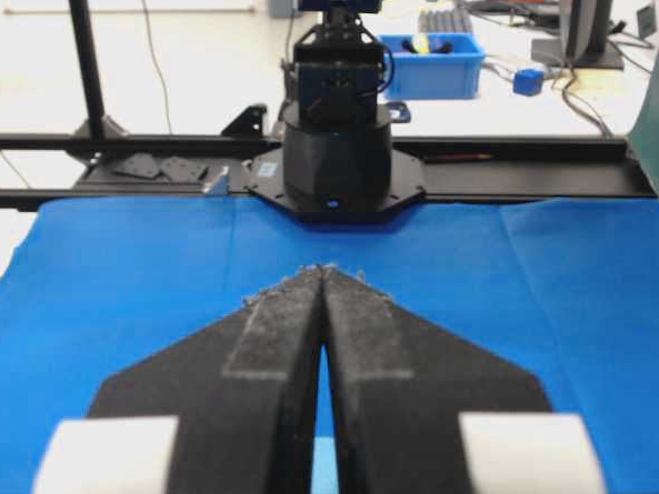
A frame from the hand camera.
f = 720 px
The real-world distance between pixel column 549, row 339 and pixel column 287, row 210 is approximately 32 centimeters.
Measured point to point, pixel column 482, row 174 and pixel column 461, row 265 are 23 centimeters apart.
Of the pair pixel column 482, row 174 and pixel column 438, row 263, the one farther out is pixel column 482, row 174.
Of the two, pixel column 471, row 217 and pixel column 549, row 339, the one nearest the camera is pixel column 549, row 339.
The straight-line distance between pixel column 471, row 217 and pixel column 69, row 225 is 45 centimeters.
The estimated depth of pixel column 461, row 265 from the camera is 73 centimeters.
